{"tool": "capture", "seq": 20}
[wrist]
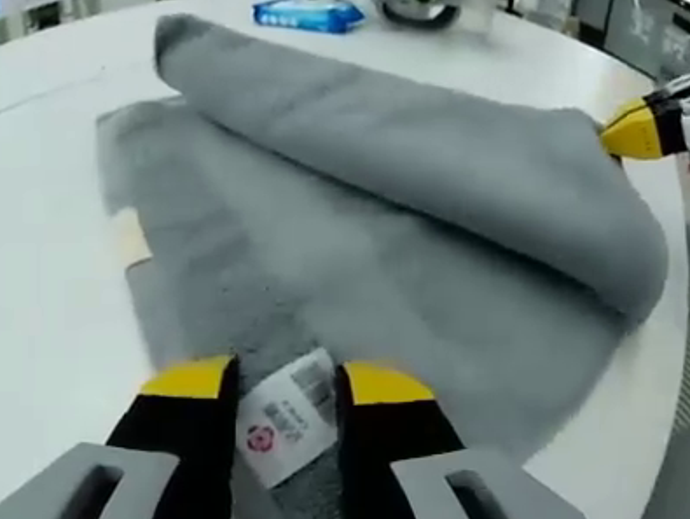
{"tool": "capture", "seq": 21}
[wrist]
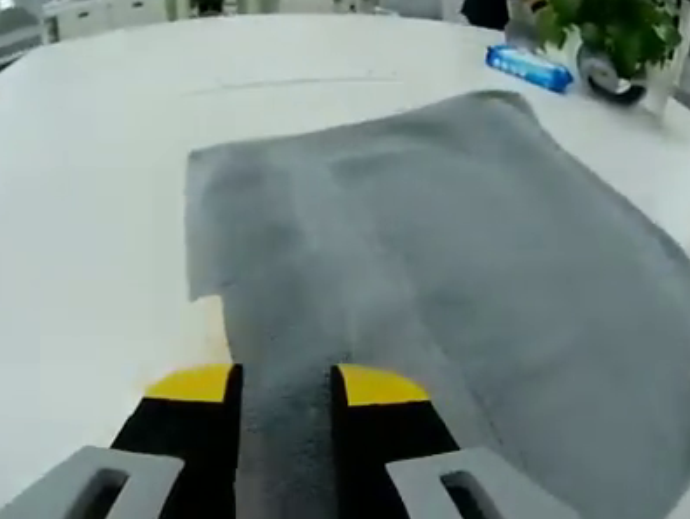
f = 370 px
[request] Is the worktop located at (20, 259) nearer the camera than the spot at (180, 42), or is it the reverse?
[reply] worktop located at (20, 259)
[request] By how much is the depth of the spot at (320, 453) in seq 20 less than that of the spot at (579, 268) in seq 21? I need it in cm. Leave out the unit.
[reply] 10.8
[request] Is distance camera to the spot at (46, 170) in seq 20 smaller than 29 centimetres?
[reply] yes
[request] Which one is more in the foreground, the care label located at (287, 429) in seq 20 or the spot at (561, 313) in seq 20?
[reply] care label located at (287, 429) in seq 20
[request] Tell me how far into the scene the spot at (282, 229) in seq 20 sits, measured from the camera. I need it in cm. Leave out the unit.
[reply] 17.3
